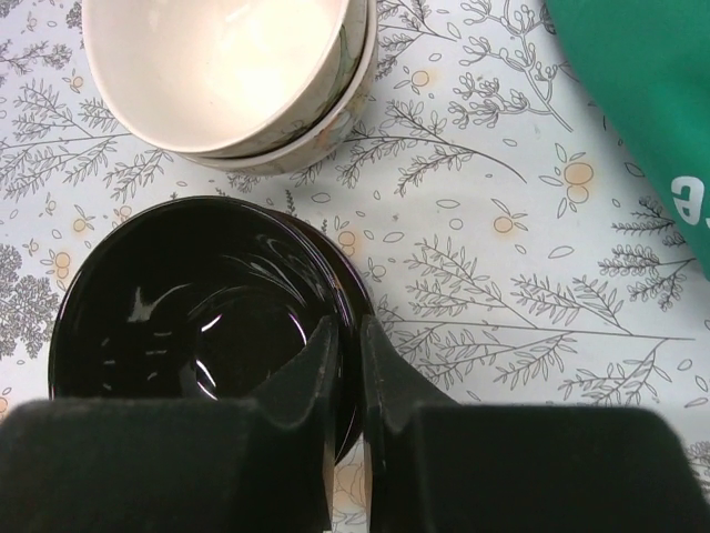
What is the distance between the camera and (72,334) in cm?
15.3

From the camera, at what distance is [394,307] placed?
21.7 centimetres

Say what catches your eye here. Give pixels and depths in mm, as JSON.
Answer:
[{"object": "glossy black ceramic bowl", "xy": [201, 322], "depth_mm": 182}, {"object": "floral-print counter", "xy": [533, 278], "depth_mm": 204}]

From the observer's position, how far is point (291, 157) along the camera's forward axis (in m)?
0.18

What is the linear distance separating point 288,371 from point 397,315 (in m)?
0.13

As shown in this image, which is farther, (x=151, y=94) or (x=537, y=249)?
(x=537, y=249)

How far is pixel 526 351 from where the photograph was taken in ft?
0.66

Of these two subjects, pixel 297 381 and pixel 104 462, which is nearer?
pixel 104 462

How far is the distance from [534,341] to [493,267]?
3.9 cm

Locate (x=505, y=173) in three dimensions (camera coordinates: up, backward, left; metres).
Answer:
(0.048, -0.213, -0.073)

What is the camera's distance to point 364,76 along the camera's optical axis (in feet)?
0.57

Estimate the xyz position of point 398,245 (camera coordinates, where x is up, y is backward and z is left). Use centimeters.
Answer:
(1.3, -22.0, -2.2)

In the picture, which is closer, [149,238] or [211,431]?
[211,431]

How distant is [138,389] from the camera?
17.2 cm

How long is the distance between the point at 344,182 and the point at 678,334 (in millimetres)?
170

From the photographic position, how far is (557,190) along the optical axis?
207mm

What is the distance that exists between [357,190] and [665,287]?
150 mm

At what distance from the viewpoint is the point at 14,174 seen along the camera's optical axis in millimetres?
283
